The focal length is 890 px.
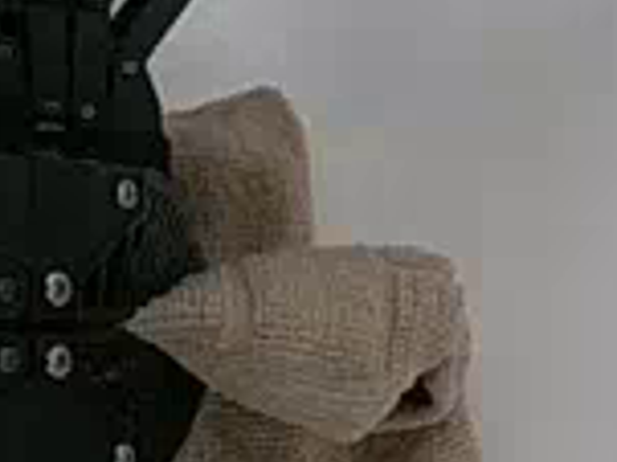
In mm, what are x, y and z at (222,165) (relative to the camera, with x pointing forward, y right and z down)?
(277, -24, -19)

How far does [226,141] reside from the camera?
0.280m

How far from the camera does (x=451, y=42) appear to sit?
37.6 cm

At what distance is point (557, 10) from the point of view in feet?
1.345

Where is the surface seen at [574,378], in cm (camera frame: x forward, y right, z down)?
(32.0, 9.9, 5.5)

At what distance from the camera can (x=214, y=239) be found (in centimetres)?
27.4

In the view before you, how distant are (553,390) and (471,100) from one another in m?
0.125

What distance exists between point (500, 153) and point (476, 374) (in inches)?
3.88

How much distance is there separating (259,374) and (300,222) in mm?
89

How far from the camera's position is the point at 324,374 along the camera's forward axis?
0.206 m

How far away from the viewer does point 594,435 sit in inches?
12.25

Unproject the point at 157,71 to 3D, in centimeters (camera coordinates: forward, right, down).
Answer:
(32.3, -4.8, -5.3)

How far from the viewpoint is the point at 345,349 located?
206 millimetres

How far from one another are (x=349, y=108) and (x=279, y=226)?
80 mm

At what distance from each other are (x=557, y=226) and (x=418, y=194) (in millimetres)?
62

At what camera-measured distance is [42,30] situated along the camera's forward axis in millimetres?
223

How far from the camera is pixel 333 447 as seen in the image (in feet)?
0.858
